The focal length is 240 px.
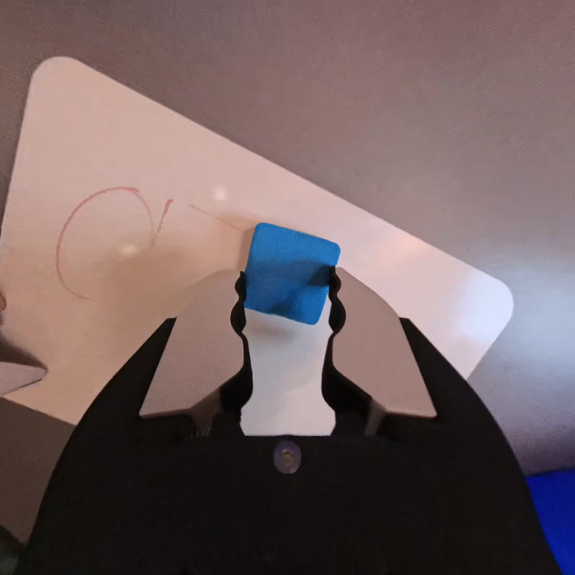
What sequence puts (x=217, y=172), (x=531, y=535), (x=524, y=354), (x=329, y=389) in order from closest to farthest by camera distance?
(x=531, y=535)
(x=329, y=389)
(x=217, y=172)
(x=524, y=354)

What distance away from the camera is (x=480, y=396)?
0.176 m

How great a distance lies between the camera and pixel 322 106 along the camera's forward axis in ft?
0.450

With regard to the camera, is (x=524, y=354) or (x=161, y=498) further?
(x=524, y=354)

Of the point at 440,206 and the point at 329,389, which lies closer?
the point at 329,389

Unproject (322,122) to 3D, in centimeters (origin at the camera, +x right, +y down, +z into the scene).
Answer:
(2.0, -9.5, 13.9)

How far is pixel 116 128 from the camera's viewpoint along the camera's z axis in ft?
0.465

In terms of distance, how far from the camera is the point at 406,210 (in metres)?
0.149

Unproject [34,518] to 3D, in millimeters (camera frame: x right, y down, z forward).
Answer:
(-219, 200, 209)

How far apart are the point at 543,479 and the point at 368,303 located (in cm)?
23.3

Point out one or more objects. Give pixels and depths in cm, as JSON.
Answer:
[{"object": "blue eraser", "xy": [289, 270], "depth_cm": 13.6}, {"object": "white whiteboard", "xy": [404, 280], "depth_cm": 15.9}, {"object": "grey-brown table", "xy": [404, 93], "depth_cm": 13.5}]

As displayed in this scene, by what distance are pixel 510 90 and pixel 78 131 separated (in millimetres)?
247

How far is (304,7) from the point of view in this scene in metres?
0.127

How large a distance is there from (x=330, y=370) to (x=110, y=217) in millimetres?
163

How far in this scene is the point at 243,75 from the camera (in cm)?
13.5

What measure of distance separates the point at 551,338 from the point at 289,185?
20.5 cm

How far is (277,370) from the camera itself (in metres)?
0.174

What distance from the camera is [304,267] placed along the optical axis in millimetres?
135
